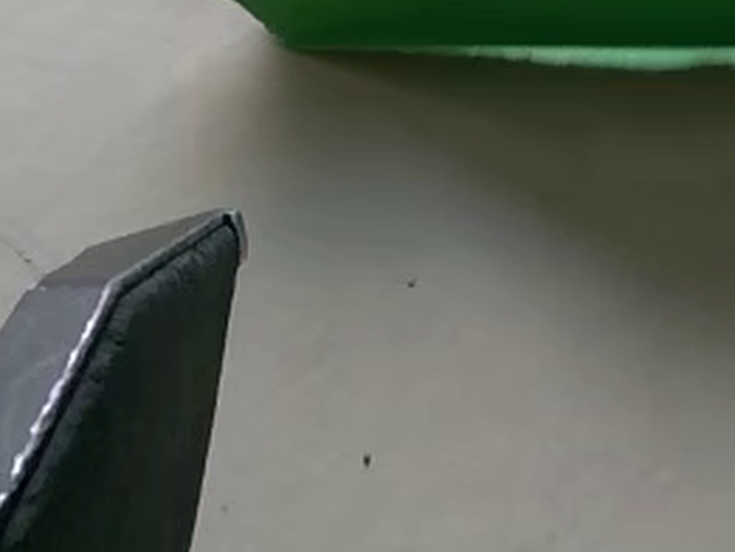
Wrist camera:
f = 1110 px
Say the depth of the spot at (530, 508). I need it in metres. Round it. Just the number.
0.15

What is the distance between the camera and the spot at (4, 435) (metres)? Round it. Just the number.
0.07

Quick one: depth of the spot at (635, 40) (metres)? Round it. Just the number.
0.19

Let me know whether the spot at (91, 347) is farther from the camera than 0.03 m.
Yes

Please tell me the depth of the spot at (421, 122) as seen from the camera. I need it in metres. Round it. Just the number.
0.18

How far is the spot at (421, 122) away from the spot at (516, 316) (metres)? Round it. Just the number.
0.04

